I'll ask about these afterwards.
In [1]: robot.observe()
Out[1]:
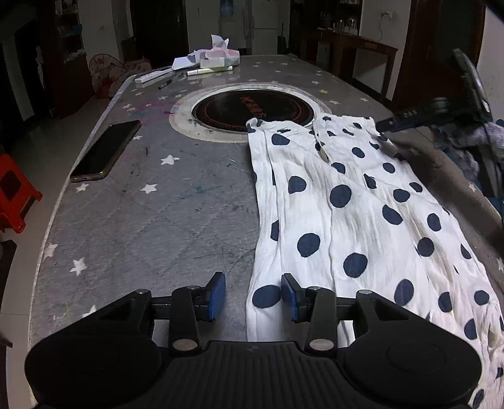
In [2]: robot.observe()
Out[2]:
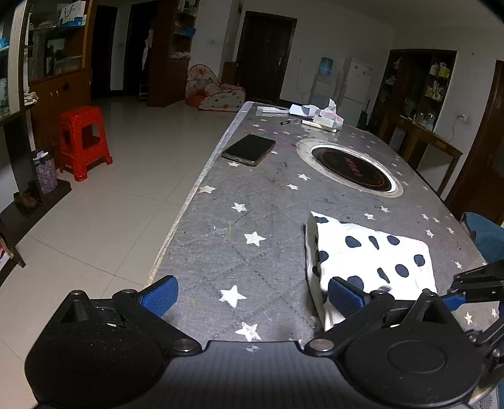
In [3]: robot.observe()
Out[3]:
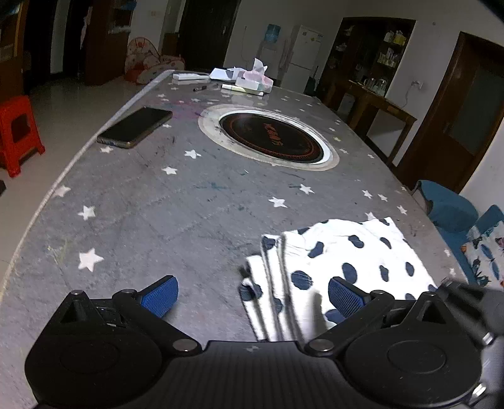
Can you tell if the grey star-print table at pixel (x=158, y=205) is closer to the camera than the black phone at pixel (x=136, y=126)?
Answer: yes
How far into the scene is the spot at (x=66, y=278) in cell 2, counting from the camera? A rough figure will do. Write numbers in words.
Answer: eighty-two centimetres
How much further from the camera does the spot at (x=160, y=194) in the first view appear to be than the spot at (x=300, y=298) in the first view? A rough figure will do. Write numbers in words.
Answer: sixteen centimetres
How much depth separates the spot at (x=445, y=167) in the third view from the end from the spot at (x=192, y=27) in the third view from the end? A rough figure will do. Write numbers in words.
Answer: two hundred ninety centimetres
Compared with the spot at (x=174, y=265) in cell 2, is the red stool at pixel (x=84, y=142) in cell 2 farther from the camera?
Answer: yes
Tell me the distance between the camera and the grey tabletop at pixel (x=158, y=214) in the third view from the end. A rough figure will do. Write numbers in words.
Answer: twenty-four centimetres
